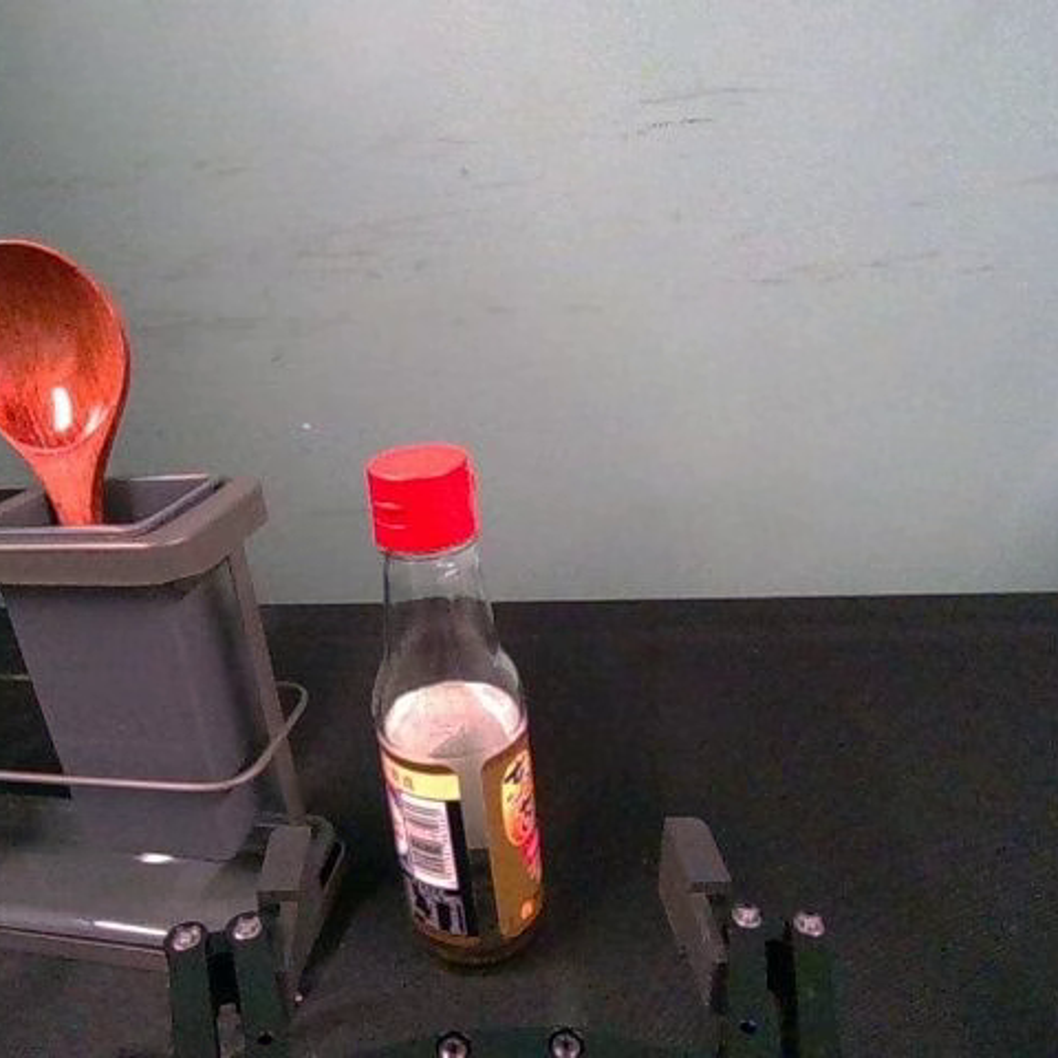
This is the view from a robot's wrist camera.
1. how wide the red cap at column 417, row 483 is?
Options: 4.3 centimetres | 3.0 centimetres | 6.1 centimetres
3.0 centimetres
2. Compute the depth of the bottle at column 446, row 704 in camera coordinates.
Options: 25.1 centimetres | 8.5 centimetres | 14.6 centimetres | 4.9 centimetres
25.1 centimetres
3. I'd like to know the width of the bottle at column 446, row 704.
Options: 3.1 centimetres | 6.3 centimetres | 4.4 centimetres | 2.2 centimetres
4.4 centimetres
